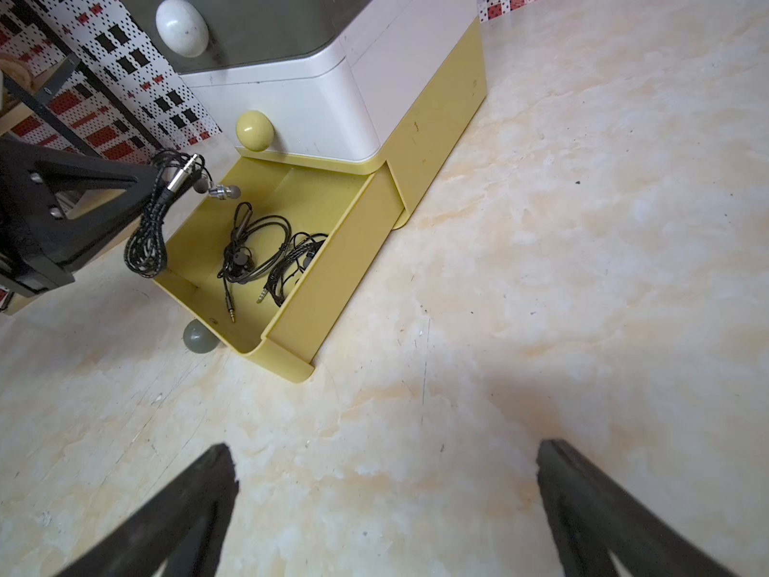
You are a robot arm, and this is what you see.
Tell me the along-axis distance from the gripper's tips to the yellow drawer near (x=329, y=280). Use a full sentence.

Along the gripper's pointing direction, the yellow drawer near (x=329, y=280) lies ahead of the fingertips by 15.8 cm.

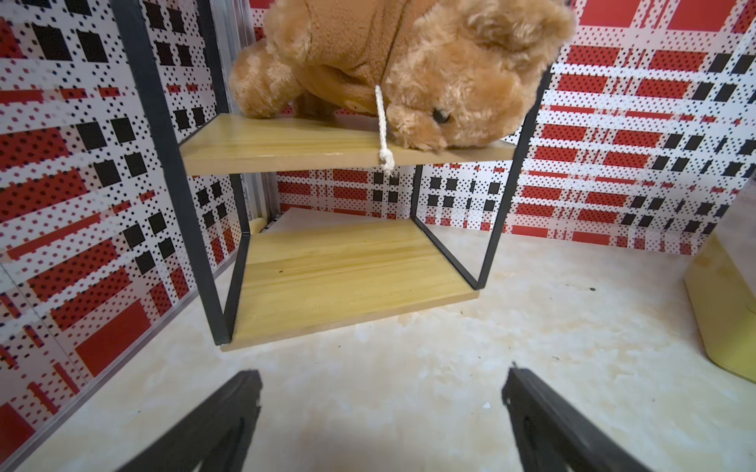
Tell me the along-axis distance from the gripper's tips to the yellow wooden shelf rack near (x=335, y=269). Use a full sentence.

Along the gripper's pointing direction, the yellow wooden shelf rack near (x=335, y=269) lies ahead of the fingertips by 23.3 cm.

